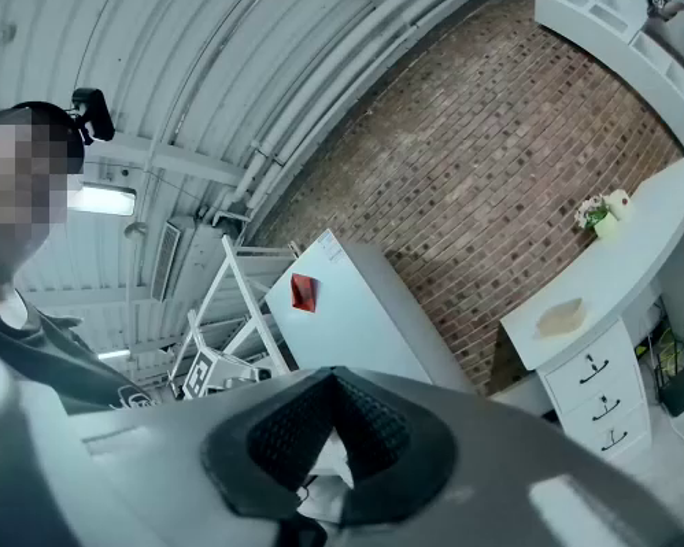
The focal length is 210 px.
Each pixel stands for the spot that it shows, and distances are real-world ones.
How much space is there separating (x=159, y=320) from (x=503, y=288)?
3947mm

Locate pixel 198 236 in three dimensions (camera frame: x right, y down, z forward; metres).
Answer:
(-1.252, -0.318, 1.558)

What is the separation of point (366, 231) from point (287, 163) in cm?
79.6

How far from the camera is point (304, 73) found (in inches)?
46.68

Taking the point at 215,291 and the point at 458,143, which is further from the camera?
the point at 215,291

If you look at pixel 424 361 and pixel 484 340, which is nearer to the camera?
pixel 424 361

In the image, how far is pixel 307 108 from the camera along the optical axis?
1.16 meters

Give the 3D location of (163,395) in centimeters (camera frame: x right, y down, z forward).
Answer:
(-364.2, 258.4, 309.9)

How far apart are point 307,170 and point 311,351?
1375mm

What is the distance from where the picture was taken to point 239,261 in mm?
1038

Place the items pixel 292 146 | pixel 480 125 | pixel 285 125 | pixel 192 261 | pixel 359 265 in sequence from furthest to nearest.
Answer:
pixel 192 261 > pixel 292 146 > pixel 285 125 > pixel 480 125 > pixel 359 265

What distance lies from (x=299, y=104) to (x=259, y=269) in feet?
3.56

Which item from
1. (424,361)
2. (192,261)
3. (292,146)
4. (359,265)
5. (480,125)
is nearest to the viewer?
(424,361)

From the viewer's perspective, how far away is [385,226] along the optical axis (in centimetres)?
123.8

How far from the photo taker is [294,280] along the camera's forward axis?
0.83m

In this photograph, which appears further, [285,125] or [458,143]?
[285,125]

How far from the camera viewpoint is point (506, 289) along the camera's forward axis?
905 mm

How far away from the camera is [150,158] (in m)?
0.99

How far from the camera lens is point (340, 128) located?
137.6cm

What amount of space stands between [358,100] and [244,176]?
1030 mm

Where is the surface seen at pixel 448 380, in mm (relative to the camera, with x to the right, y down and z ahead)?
(425, 423, 729)

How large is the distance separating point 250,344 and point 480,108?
1923 millimetres

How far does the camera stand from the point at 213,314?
4.785ft
